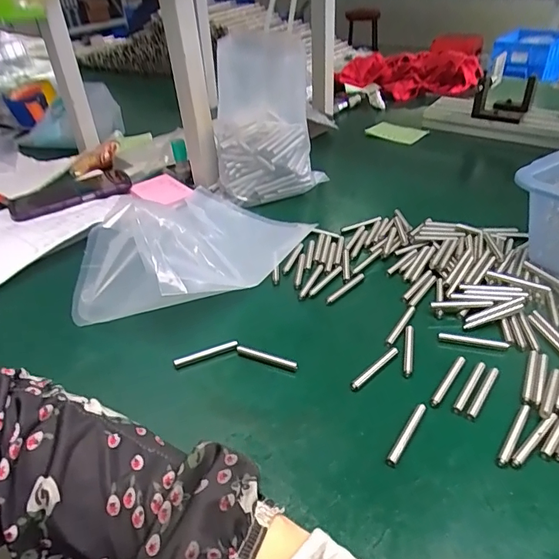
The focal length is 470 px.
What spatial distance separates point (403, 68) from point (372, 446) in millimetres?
1027

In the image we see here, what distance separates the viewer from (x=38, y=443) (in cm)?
23.2

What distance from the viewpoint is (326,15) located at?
88.6 centimetres

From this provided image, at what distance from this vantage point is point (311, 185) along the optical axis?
2.292 feet

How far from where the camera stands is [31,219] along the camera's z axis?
660mm

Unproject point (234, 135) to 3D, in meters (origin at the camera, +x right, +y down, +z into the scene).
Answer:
(-0.064, -0.205, 0.671)

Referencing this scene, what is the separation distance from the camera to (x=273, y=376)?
0.41m

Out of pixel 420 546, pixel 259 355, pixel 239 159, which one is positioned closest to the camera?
pixel 420 546

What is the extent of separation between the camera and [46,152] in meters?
0.91

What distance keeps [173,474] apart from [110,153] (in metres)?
0.67

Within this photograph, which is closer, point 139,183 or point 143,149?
point 139,183

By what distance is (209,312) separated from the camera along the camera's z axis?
18.54 inches

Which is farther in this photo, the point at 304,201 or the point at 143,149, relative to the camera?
the point at 143,149

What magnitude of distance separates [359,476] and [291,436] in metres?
0.06

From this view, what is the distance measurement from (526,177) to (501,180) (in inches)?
20.38

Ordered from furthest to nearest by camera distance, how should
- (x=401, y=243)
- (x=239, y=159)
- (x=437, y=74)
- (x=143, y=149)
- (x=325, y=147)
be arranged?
(x=437, y=74), (x=325, y=147), (x=143, y=149), (x=239, y=159), (x=401, y=243)

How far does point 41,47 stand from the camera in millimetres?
1783

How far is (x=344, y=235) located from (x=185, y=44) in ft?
1.23

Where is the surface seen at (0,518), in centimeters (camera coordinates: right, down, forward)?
(-13.0, 11.1, 22.0)

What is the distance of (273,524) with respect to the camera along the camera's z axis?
0.24 metres

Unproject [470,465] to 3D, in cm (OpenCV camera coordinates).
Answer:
(13.4, 13.0, 33.2)

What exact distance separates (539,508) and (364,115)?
838 mm

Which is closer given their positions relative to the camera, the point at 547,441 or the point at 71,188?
the point at 547,441
